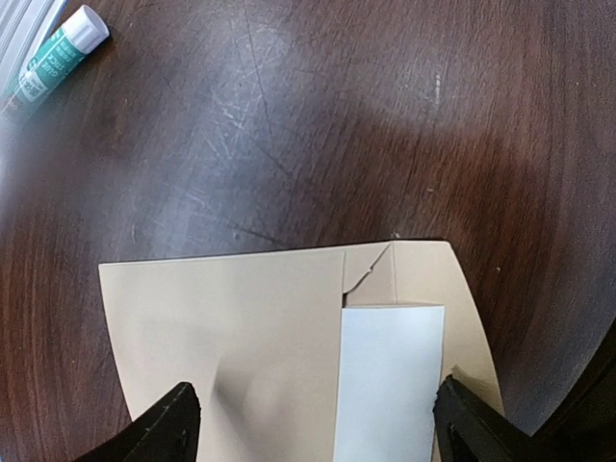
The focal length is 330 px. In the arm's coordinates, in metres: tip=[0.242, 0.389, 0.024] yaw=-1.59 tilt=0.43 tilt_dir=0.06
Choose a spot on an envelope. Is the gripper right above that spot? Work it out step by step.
Envelope: pixel (241, 326)
Where the gripper would land: (319, 387)
Offset right in the image ≈ -0.025 m
Offset up in the image ≈ 0.023 m
Image right, in the arm's axes = (cos(yaw), sin(yaw)) = (cos(-1.59), sin(-1.59)) = (-0.019, -1.000)
Image up, in the arm's axes = (-sin(yaw), cos(yaw)) = (1.000, -0.019)
Move = offset right × image right + offset up × image up = -0.025 × (-0.019, -1.000) + 0.023 × (1.000, -0.019) = (0.023, 0.025) m
Target = tip + move = (0.242, 0.389) + (0.023, 0.025) = (0.265, 0.414) m
Distance to move = √(0.023² + 0.025²) = 0.034 m
Lined up (within 0.02 m)? 0.034 ≥ 0.02, so no
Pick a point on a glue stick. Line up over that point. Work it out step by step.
Glue stick: pixel (84, 31)
Where the gripper would land: (319, 387)
Offset right in the image ≈ -0.094 m
Offset up in the image ≈ 0.139 m
Image right, in the arm's axes = (cos(yaw), sin(yaw)) = (cos(-1.59), sin(-1.59)) = (-0.019, -1.000)
Image up, in the arm's axes = (-sin(yaw), cos(yaw)) = (1.000, -0.019)
Move = offset right × image right + offset up × image up = -0.094 × (-0.019, -1.000) + 0.139 × (1.000, -0.019) = (0.141, 0.091) m
Target = tip + move = (0.242, 0.389) + (0.141, 0.091) = (0.383, 0.480) m
Distance to move = √(0.141² + 0.091²) = 0.168 m
Already lined up (within 0.02 m)? 0.168 ≥ 0.02, so no
